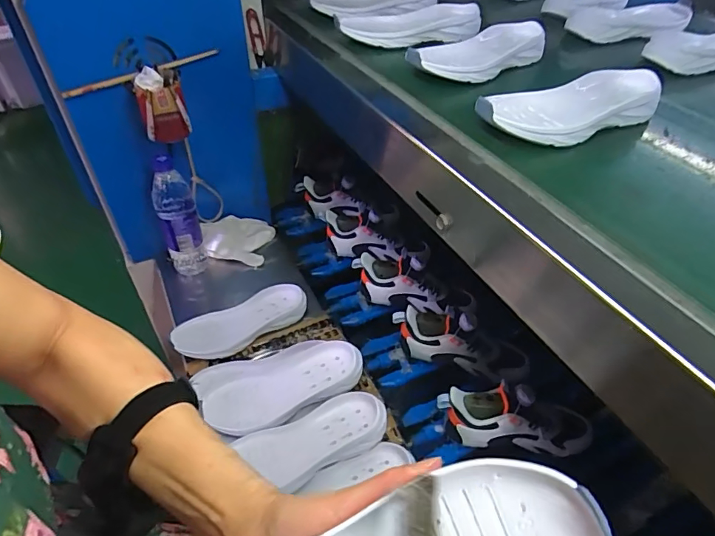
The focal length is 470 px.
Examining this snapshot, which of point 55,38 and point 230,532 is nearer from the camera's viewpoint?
point 230,532

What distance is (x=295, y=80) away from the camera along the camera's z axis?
0.756 metres

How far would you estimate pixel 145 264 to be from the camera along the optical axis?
890 mm

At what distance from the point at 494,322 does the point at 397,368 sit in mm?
213

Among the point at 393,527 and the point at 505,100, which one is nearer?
the point at 393,527

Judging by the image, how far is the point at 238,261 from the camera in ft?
2.909

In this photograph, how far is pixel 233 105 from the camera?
0.831m

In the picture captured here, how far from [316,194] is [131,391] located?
2.397ft

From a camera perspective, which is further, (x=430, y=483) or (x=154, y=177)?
(x=154, y=177)

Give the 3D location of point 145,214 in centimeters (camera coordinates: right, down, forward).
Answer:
(-37.1, -9.4, 81.9)

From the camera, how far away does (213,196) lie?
0.882 m

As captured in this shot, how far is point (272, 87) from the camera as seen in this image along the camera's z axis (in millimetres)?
810

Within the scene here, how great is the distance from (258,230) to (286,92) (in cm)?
25.9

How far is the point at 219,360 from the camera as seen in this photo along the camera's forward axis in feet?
2.343

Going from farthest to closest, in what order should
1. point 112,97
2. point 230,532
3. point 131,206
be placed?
1. point 131,206
2. point 112,97
3. point 230,532

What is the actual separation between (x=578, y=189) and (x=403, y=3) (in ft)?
1.657

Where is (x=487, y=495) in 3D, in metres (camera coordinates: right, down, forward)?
(0.068, 0.118, 0.244)

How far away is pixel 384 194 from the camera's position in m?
0.992

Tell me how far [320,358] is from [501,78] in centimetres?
44.3

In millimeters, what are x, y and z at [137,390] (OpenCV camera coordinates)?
(-155, 87, 330)

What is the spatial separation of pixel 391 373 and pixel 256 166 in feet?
1.561

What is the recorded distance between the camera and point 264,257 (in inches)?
35.03

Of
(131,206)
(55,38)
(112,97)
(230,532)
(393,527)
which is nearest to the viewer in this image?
(393,527)
